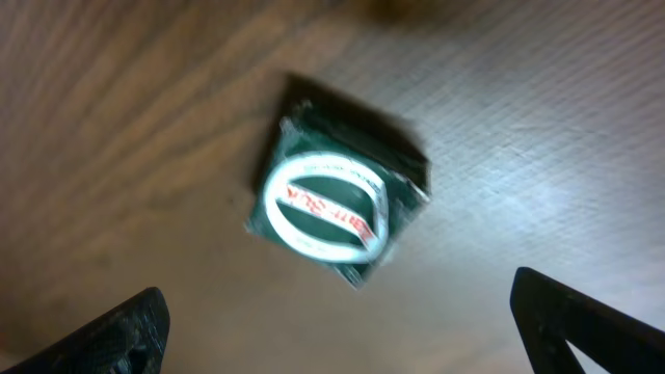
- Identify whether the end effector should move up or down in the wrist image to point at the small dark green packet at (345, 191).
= up
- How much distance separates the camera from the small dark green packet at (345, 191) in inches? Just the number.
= 5.2
